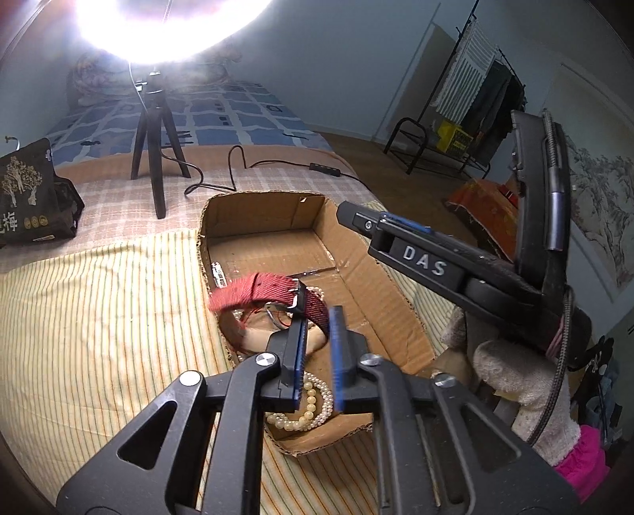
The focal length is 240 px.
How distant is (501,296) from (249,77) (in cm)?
169.2

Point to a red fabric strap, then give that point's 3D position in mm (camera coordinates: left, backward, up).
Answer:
(253, 290), at (27, -101, -17)

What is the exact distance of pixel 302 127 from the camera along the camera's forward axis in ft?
2.54

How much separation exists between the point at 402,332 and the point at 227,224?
0.24 m

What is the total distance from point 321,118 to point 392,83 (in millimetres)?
706

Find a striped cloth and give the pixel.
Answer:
(99, 317)

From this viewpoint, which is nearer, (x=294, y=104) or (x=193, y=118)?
(x=193, y=118)

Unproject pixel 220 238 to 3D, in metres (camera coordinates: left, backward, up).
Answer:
(0.123, -0.293, 0.015)

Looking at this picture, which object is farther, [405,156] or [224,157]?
[405,156]

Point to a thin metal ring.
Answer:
(272,313)

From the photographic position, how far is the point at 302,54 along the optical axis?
4.076ft

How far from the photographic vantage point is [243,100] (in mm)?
868

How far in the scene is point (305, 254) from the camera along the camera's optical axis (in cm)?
32.1

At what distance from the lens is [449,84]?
1341 millimetres

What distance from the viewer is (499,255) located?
1260 millimetres

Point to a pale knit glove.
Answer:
(519, 381)

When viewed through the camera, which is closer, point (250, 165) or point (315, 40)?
point (250, 165)

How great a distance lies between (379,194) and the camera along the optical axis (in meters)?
1.35

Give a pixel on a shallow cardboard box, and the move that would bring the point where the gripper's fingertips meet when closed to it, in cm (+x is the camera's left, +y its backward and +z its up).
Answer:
(369, 273), offset (-6.1, -15.1, 0.7)

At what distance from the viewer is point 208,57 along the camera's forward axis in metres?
0.69

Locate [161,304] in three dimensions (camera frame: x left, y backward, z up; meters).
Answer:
(0.164, -0.215, -0.057)

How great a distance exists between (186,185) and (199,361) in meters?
0.29
